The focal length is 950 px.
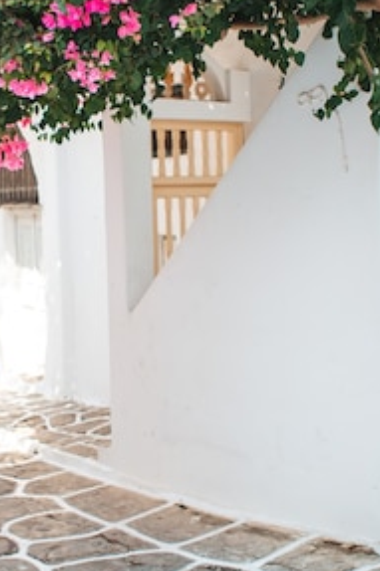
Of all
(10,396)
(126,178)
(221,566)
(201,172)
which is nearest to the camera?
(221,566)

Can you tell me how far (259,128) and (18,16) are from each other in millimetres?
2726

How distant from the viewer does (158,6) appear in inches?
226

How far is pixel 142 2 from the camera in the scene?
5.58 meters

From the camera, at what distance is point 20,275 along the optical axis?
15.5 metres

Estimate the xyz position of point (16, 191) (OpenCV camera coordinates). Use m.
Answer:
(-2.74, -1.48, 14.89)

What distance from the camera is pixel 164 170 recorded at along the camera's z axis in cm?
1129

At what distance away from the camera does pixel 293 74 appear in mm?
7755

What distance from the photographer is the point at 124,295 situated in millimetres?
9863

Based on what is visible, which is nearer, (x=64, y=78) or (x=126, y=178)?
(x=64, y=78)

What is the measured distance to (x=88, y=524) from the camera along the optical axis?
27.9 ft

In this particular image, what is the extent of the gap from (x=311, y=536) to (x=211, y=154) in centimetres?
532

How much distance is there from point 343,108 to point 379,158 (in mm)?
502

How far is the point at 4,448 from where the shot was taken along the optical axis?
37.2 ft

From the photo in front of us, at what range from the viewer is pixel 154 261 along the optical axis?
10142 mm

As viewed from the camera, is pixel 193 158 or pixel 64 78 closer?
pixel 64 78

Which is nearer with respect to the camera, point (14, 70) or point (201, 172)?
point (14, 70)

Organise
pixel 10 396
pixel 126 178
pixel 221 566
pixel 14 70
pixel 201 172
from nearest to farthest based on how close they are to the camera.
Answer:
pixel 14 70, pixel 221 566, pixel 126 178, pixel 201 172, pixel 10 396

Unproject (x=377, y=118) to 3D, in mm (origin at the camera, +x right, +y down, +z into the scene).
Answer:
(1174, -1054, 6005)

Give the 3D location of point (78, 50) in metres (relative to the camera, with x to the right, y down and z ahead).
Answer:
(-0.69, -1.45, 5.80)

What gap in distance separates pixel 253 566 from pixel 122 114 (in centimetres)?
364

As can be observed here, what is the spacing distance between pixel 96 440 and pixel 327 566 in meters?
4.64

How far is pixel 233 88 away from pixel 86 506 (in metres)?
5.44
